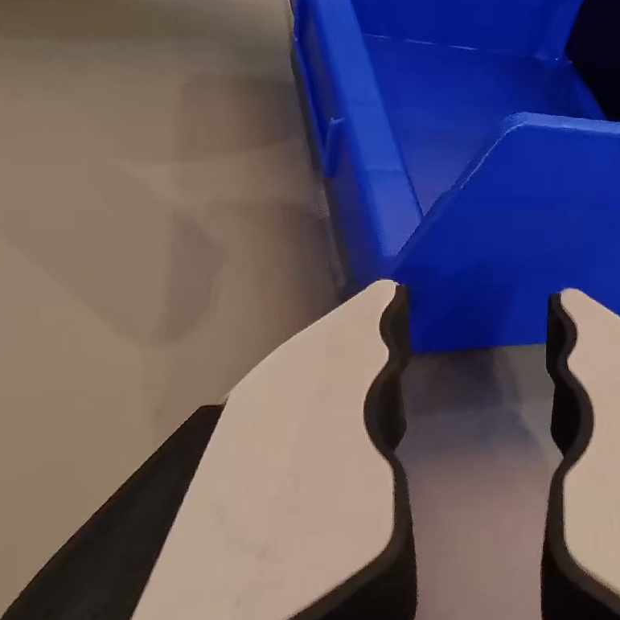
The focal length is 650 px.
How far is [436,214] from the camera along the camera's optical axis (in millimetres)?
140

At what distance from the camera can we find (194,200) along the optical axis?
9.50 inches

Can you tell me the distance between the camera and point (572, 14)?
12.46 inches

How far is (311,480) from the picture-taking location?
0.08 m

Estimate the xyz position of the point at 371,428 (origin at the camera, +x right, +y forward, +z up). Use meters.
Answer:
(0.010, 0.092, -0.017)

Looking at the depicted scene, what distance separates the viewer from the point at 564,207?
0.465 ft

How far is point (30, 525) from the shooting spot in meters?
0.17

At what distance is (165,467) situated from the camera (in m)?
0.09

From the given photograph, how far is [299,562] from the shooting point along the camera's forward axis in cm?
7.3

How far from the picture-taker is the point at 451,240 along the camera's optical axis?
0.15 meters
